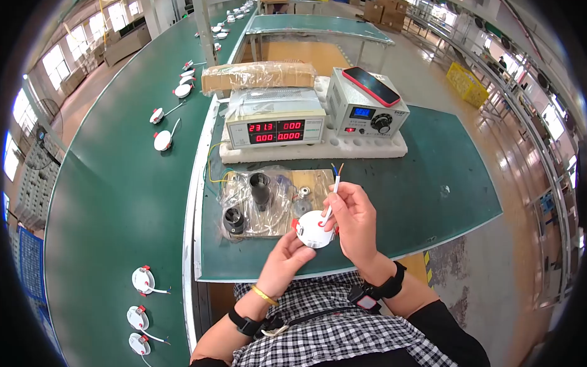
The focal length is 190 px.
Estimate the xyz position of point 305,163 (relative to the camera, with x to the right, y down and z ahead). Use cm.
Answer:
(3.3, -5.5, 51.4)

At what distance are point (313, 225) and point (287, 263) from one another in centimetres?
8.5

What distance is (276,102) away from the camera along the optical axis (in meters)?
0.404

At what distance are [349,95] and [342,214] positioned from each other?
0.312 meters

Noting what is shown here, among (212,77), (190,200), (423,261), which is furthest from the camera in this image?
(423,261)

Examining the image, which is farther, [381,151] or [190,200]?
[381,151]

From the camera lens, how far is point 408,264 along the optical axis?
1.091 metres

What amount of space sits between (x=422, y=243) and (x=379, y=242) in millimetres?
140

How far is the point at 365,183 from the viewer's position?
19.58 inches

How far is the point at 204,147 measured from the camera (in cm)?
53.1

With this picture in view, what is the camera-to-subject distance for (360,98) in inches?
16.67

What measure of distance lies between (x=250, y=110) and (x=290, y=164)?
0.181 meters

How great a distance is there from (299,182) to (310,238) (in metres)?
0.170

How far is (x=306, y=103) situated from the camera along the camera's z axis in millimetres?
407

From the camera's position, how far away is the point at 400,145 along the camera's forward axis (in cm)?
52.4

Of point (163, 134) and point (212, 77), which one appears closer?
point (212, 77)

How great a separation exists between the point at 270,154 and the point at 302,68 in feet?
0.798

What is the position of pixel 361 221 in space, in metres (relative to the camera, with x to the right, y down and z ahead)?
(0.098, 0.055, 0.263)

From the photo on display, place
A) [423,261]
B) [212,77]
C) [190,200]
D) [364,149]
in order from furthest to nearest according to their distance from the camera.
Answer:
[423,261]
[364,149]
[190,200]
[212,77]

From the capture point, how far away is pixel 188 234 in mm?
423

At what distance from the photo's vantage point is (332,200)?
0.284m

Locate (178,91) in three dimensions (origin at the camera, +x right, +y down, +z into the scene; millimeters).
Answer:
(-510, -406, 668)

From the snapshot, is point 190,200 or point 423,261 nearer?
point 190,200
